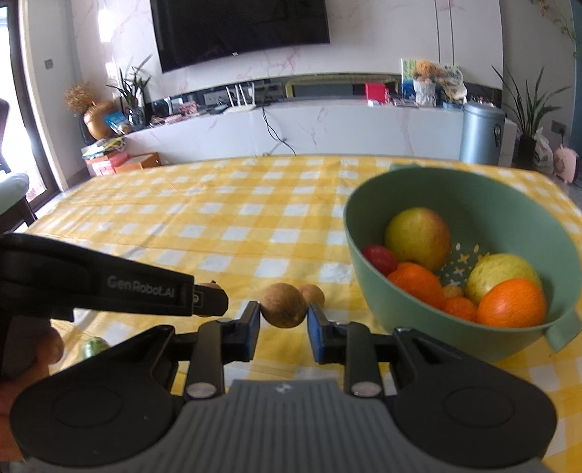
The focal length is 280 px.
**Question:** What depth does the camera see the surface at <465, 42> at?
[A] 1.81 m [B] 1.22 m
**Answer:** B

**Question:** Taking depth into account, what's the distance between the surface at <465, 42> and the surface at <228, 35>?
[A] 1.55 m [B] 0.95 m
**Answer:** A

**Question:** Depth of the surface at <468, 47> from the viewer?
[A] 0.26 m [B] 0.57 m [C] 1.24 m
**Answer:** C

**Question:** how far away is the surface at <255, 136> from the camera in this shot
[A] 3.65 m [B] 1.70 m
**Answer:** B

